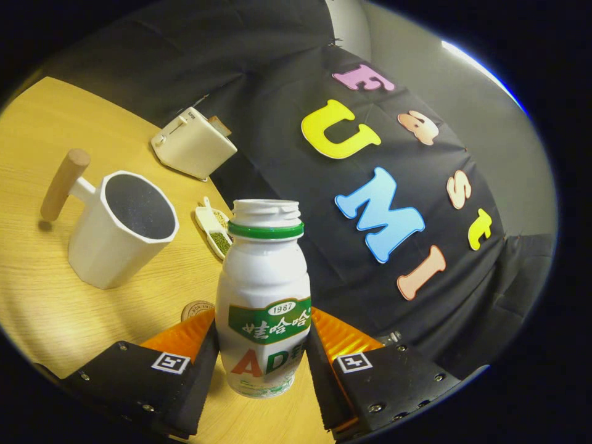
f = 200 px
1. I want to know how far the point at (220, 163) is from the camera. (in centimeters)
Approx. 58.7 centimeters.
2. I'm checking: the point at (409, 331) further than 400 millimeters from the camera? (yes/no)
Yes.
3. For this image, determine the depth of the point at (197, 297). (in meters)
Approx. 0.235 meters.
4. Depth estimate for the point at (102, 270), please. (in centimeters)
Approx. 10.3 centimeters.
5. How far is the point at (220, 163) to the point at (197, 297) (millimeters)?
Approx. 498 millimeters.
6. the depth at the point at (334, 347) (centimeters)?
Approx. 8.5 centimeters.
